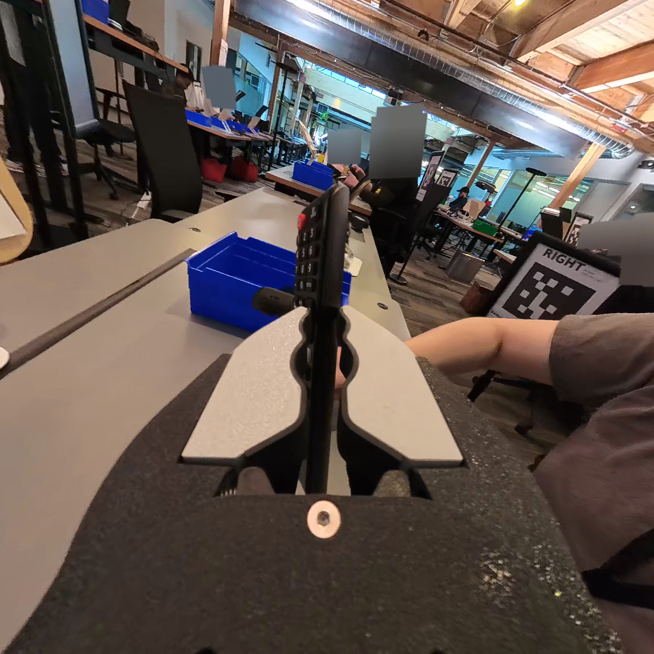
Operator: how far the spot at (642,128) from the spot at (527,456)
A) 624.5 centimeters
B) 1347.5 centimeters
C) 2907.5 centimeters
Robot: A
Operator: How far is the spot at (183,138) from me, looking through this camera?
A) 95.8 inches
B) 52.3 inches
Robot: B
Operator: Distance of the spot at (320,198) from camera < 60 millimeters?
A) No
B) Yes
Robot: A
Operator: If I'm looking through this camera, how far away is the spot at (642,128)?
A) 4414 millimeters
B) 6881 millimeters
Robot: A
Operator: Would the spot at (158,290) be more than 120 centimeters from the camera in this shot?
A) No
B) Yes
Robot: A
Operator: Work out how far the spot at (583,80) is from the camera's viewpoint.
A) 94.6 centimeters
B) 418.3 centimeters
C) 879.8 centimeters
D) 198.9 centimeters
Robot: B
